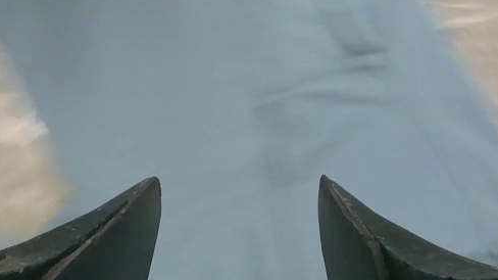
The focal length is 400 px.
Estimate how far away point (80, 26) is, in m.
0.345
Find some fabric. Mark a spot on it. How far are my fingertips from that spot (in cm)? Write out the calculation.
Where the fingertips would meet: pixel (237, 189), depth ~ 14.9 cm
Fabric: pixel (236, 49), depth ~ 36.8 cm
Forward = object depth - fingertip depth = 36.8 - 14.9 = 21.9 cm
Right of the fingertips ~ -0.9 cm
Down from the fingertips ~ -10.0 cm
Total distance = sqrt(forward**2 + right**2 + down**2) = sqrt(21.9**2 + (-0.9)**2 + (-10.0)**2) = 24.1 cm
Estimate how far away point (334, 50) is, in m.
0.385
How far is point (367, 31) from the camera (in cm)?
39.7
